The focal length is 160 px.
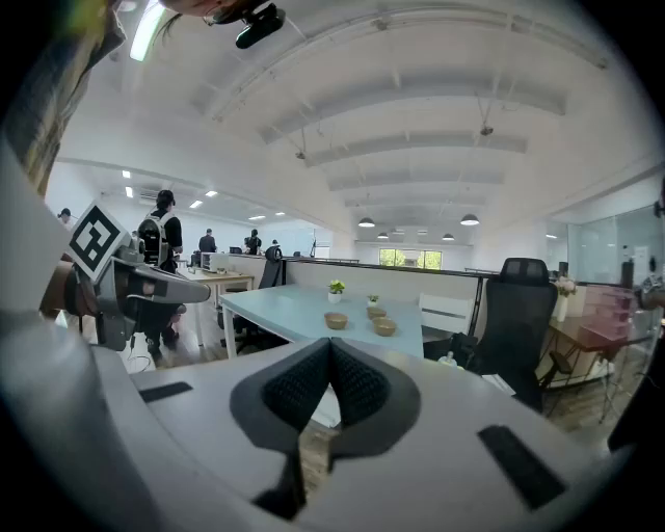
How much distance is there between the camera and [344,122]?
2.46 m

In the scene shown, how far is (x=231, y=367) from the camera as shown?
0.204 ft

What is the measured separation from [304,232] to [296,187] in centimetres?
199.2

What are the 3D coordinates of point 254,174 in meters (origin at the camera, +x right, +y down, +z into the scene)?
(-1.748, -1.918, 2.968)

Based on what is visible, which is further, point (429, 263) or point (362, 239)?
point (362, 239)

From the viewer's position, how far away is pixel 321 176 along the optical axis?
4.66 meters

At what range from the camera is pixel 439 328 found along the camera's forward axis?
0.92m

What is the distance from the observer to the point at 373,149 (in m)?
3.09

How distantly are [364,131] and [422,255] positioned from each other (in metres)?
4.43

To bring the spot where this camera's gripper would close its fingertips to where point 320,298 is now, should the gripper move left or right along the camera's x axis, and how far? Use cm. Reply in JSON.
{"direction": "left", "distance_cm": 8.7}

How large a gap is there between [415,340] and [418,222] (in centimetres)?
583.9

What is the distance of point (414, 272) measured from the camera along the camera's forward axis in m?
1.10

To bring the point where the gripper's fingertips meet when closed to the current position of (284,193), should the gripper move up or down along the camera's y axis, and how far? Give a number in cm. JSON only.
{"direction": "up", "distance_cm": 180.3}

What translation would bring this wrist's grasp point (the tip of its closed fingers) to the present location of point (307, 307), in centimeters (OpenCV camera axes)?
(-15.0, 21.9, 79.4)

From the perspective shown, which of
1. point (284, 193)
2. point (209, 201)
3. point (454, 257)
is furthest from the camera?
point (454, 257)

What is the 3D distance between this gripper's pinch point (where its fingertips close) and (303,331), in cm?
54.8

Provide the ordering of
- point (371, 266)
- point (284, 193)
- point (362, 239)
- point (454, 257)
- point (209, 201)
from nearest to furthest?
1. point (371, 266)
2. point (284, 193)
3. point (209, 201)
4. point (454, 257)
5. point (362, 239)

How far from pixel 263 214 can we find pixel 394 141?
182.74 inches

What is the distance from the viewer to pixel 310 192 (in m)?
4.51

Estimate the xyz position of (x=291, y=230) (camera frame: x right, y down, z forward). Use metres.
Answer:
(-1.585, -1.170, 5.720)

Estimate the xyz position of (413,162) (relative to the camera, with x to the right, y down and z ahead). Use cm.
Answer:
(198.3, -246.3, 328.6)

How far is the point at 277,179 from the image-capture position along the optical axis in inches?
138.57

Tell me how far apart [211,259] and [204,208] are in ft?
13.70

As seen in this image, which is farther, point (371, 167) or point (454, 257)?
point (454, 257)

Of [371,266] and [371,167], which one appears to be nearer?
[371,266]

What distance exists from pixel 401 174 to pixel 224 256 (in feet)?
15.02

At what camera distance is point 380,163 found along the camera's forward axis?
364.7cm
